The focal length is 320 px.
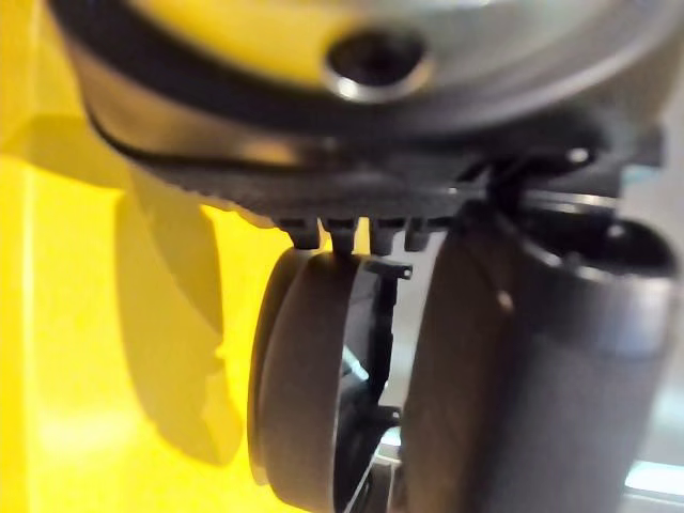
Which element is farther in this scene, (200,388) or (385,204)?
(200,388)

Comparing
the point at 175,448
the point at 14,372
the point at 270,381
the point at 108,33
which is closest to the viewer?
the point at 108,33

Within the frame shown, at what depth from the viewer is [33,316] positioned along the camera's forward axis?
0.064 meters

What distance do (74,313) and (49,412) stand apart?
0.84 inches

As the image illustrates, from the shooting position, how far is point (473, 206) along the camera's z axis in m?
0.060

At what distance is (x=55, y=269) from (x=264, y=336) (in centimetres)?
8.2

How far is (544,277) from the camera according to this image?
4.6 centimetres

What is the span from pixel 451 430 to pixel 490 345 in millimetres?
20

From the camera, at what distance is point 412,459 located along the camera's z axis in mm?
75

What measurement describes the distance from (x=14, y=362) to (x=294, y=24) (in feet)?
0.266

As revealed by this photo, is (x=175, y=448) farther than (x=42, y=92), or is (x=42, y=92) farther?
(x=175, y=448)

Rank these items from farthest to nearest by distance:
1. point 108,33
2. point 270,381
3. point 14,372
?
point 270,381, point 14,372, point 108,33

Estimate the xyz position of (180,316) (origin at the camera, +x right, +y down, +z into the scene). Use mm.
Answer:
(-55, 14, 100)

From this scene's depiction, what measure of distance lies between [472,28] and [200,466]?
0.143 meters

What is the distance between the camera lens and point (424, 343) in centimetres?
7.1

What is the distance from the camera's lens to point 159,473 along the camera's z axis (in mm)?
98

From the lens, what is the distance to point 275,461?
0.138 meters

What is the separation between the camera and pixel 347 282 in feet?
0.450

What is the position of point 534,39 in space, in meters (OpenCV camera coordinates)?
(0.022, -0.029, 0.039)

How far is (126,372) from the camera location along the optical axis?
8.5 centimetres

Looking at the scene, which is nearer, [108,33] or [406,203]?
[108,33]

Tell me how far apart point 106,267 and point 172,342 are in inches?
1.19

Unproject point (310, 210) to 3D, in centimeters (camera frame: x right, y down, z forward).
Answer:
(-1.0, -1.4, 7.3)
